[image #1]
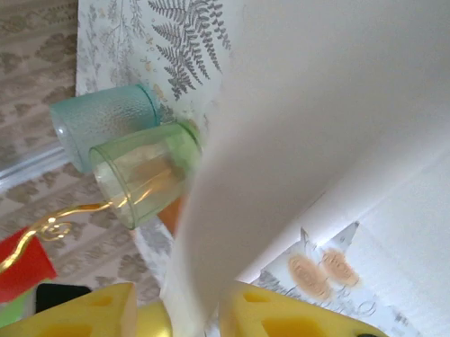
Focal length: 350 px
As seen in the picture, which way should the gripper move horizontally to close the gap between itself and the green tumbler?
Left
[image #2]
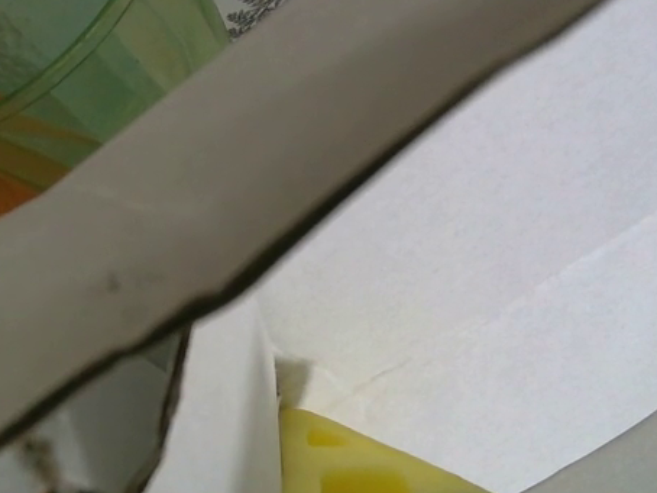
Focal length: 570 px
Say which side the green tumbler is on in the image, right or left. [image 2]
Left
